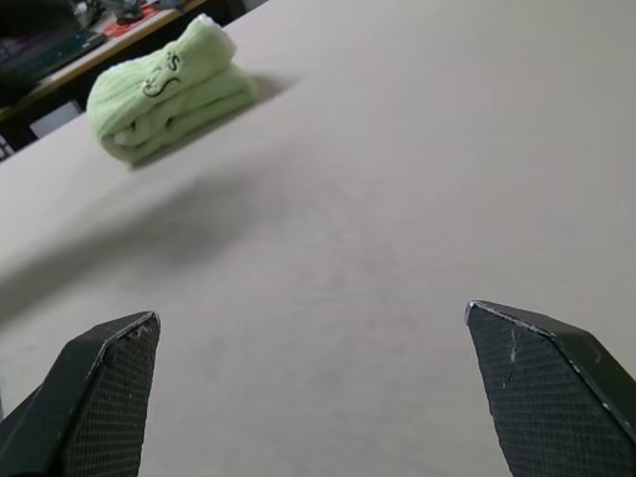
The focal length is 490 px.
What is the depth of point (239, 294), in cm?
25.2
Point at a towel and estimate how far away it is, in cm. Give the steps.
Position in the image: (146, 102)
Opposite edges: (92, 129), (231, 55)
Apparent size = √((231 - 92)² + (129 - 55)²) = 157 px
True size ≈ 14.0 cm
Depth = focal length · true size / apparent size = 490 · 14.0 / 157 = 43.7 cm
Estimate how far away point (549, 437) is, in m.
0.074
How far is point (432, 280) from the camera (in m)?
0.213
